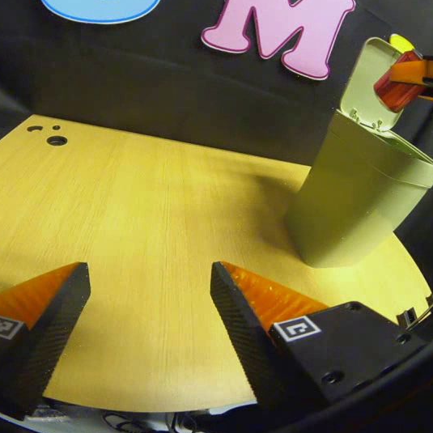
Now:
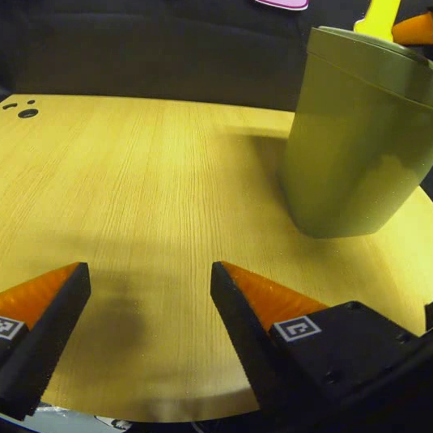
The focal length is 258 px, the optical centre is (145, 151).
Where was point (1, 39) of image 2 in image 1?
[40, 59]
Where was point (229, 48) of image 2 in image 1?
[253, 105]
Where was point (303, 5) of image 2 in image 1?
[323, 75]
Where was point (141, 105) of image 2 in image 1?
[163, 144]
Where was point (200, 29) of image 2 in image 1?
[233, 86]
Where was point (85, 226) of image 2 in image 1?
[147, 260]
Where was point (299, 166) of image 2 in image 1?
[306, 215]
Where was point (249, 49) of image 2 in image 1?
[268, 108]
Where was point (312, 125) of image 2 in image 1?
[322, 187]
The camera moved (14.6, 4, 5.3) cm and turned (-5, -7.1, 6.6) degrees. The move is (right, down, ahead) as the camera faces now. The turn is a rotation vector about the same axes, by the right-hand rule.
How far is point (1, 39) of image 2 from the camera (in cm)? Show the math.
Same point in image 1: (40, 59)
Lens distortion: too large to triangulate
Estimated depth ≈ 53.5 cm
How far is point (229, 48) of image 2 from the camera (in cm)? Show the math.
Same point in image 1: (253, 105)
Lens distortion: too large to triangulate
Estimated depth ≈ 52.3 cm
